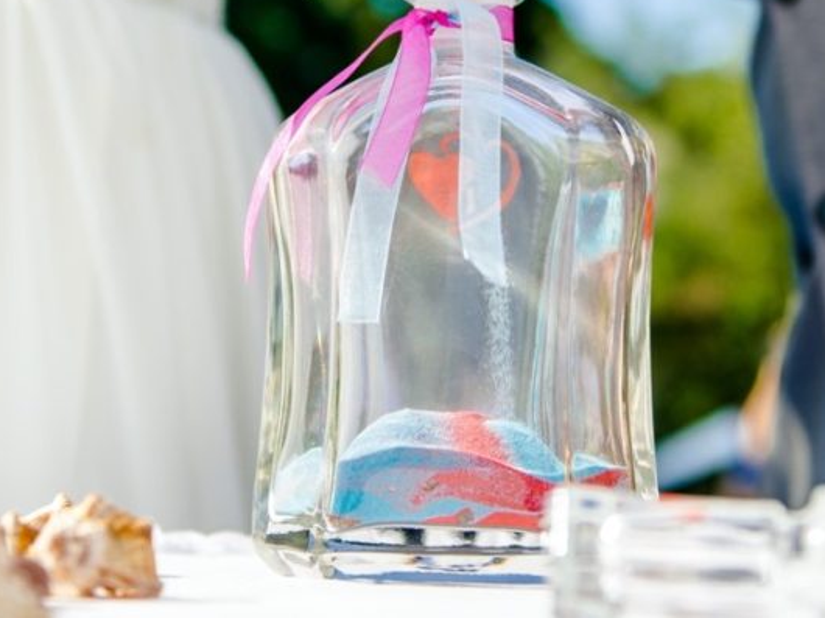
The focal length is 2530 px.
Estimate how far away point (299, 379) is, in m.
0.90
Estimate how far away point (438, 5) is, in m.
0.88
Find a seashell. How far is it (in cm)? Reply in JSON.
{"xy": [97, 551], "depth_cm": 78.4}
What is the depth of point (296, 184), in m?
0.92
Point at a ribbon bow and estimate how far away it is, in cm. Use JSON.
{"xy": [397, 150], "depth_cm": 86.2}
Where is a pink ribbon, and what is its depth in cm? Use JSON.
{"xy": [391, 114], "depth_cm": 86.6}
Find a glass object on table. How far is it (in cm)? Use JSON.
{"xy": [453, 309], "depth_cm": 87.2}
